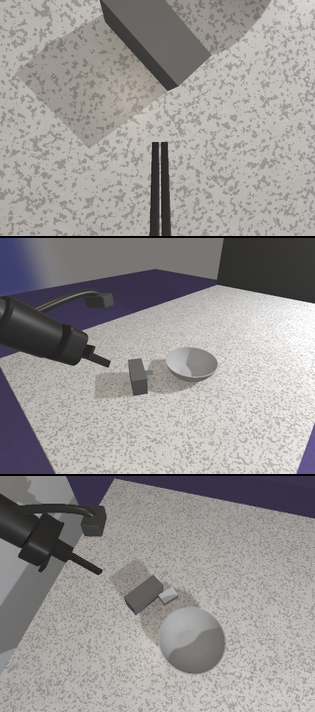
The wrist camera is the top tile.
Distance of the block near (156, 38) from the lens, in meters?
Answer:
0.194
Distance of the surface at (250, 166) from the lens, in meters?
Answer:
0.268
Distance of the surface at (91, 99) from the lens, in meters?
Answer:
0.242
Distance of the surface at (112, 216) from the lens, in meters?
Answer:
0.249
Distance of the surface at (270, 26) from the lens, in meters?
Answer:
0.265
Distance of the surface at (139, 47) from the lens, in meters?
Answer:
0.206
